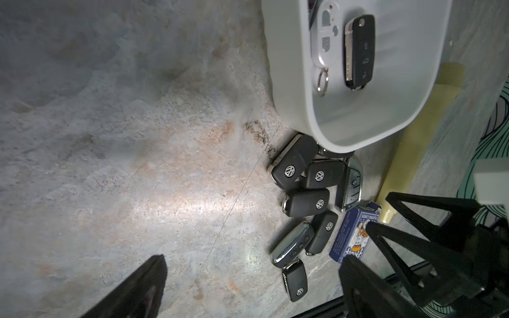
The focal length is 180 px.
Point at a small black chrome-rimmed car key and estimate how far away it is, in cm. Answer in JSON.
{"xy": [324, 222], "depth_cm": 24.5}
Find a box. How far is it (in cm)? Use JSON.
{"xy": [352, 239], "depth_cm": 28.3}
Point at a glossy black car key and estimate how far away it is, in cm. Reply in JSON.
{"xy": [294, 272], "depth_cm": 24.9}
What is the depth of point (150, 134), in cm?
14.2
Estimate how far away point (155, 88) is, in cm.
13.6
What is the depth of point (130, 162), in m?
0.142
